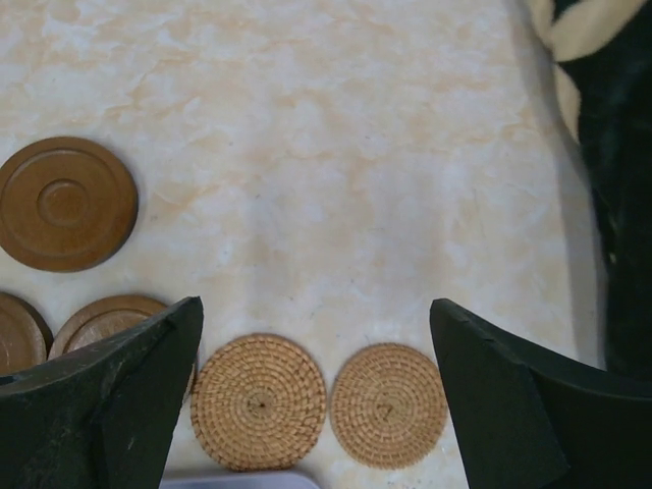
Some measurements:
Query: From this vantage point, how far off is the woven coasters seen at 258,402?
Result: Close to 31.7 centimeters.
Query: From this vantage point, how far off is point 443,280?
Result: Close to 34.6 centimeters.
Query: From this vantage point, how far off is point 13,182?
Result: Close to 31.3 centimeters.
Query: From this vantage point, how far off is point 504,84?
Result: Close to 37.3 centimeters.
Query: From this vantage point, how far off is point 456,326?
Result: Close to 11.4 centimeters.
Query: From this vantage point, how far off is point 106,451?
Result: Close to 7.9 centimeters.
